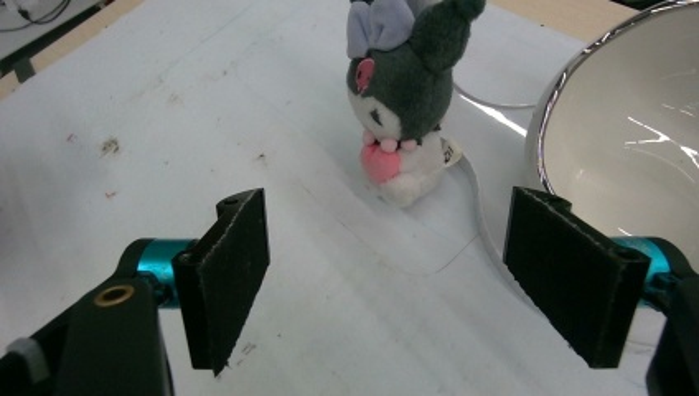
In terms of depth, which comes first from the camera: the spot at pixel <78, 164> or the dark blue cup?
not in view
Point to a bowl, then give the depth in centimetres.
<627, 141>, 21.5 cm
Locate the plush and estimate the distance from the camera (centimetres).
<404, 99>, 18.5 cm
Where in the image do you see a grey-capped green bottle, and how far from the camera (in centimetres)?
no grey-capped green bottle in view
